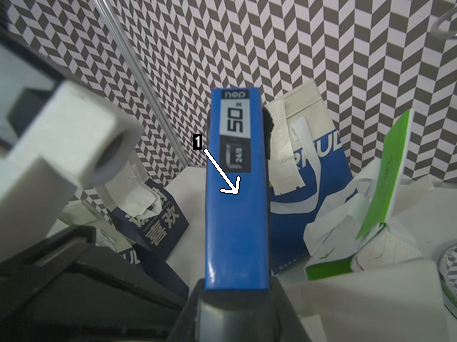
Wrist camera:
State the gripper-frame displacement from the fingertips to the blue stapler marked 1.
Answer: Right by 0.0 centimetres, up by 4.9 centimetres and forward by 0.3 centimetres
